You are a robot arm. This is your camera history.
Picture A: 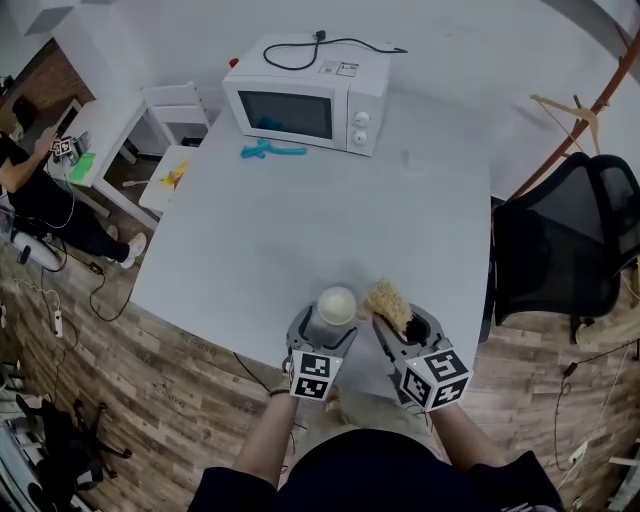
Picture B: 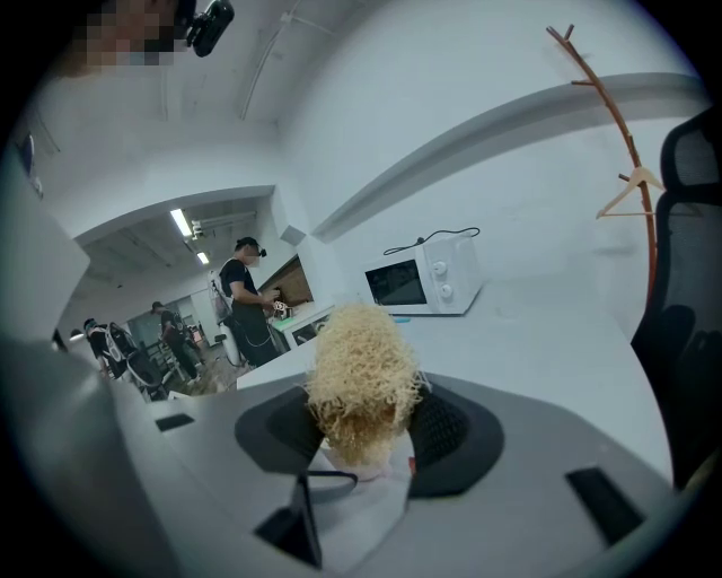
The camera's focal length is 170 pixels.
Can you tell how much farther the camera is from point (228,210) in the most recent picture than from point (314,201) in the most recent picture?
Relative to point (314,201) in the most recent picture, point (228,210) in the most recent picture is further back by 1.19m.

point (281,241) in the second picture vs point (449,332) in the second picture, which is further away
Given point (281,241) in the second picture and point (449,332) in the second picture, the farther one from the lens is point (281,241) in the second picture.

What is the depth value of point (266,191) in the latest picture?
In camera coordinates, point (266,191) in the latest picture has a depth of 1.53m.

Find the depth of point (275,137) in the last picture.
Point (275,137) in the last picture is at a depth of 1.47m.

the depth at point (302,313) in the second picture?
Point (302,313) in the second picture has a depth from the camera of 1.52m.

